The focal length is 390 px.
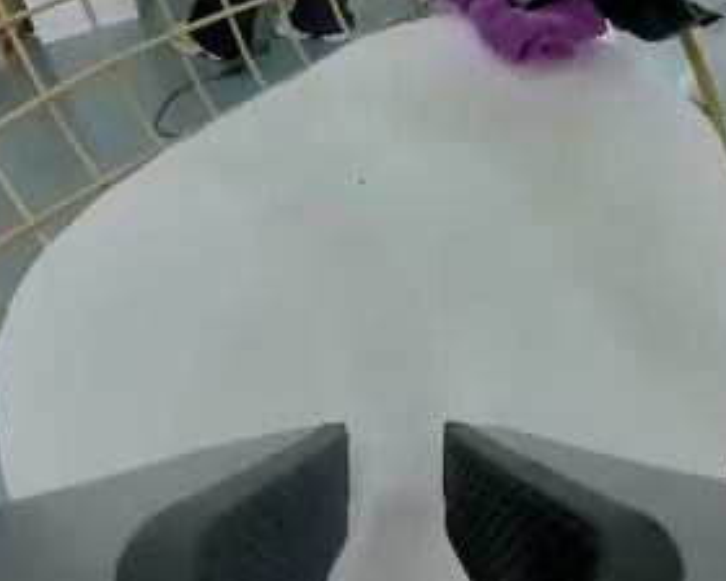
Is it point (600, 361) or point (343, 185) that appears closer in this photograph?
point (600, 361)

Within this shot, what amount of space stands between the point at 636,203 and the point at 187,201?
22.9 centimetres

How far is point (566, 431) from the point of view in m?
0.136

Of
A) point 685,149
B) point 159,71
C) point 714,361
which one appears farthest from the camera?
point 159,71

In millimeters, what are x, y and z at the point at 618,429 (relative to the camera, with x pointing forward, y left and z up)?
(135, -99, -58)

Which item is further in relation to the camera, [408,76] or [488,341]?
[408,76]

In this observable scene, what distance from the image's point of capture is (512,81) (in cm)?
21.6

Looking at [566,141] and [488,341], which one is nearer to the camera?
[488,341]

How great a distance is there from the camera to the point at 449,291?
0.526 ft

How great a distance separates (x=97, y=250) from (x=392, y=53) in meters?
0.209

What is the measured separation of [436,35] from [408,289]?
19.8cm

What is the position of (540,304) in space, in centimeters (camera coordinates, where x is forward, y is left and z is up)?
(15.8, -7.5, -0.7)

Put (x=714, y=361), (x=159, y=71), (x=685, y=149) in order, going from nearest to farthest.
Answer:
(x=714, y=361), (x=685, y=149), (x=159, y=71)

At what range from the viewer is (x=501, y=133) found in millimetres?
199

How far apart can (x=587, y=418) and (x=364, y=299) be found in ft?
0.327

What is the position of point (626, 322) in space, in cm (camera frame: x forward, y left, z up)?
(15.3, -11.5, -1.7)

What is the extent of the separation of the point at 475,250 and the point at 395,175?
0.055 metres

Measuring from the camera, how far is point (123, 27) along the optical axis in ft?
3.734

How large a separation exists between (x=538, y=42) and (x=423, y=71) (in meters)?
0.080

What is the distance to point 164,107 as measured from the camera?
92.2 cm

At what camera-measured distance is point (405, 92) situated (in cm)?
21.2

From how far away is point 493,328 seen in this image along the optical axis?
0.504 ft

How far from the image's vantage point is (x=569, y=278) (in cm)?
16.3
